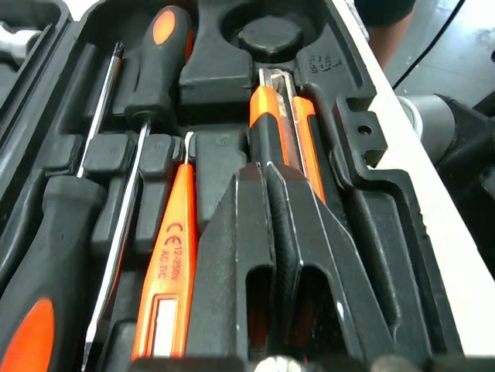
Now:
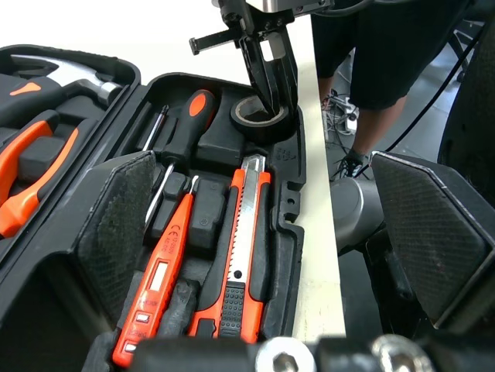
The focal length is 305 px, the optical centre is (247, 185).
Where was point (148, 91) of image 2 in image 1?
[83, 26]
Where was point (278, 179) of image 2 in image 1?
[327, 101]
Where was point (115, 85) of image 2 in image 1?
[32, 32]
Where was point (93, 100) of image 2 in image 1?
[10, 65]
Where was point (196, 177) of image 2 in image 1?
[190, 133]
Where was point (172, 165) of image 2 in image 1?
[146, 126]
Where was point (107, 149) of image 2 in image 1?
[30, 126]
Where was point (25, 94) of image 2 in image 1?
out of view
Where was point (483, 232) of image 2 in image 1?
out of view
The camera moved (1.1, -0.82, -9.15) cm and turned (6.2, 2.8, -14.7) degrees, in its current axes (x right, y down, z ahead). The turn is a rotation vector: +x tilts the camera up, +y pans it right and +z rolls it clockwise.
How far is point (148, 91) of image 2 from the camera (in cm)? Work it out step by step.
Match in image 1: (83, 26)
Lens distortion: small
Without the rotation = (83, 26) rotated by (-6.2, -2.8, 14.7) degrees = (114, 26)
Disparity in y = 26 - 91 = -65 px
Pixels from centre = 26 - 185 = -159 px
Depth = (focal length * move down - pixels from centre * move ahead) / disparity = (305 * (-0.82) - (-159) * (-9.15)) / (-65) = (-250.1 - 1454.85) / (-65) = -1704.95 / (-65) = 26.2 cm
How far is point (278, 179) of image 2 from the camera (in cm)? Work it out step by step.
Match in image 1: (327, 101)
Lens distortion: small
Without the rotation = (327, 101) rotated by (-6.2, -2.8, 14.7) degrees = (324, 156)
Disparity in x = 324 - 278 = 46 px
Pixels from centre = 324 - 247 = 77 px
Depth = (focal length * move right - pixels from centre * move ahead) / disparity = (305 * 1.1 - 77 * (-9.15)) / 46 = (335.5 - (-704.55)) / 46 = 1040.05 / 46 = 22.6 cm
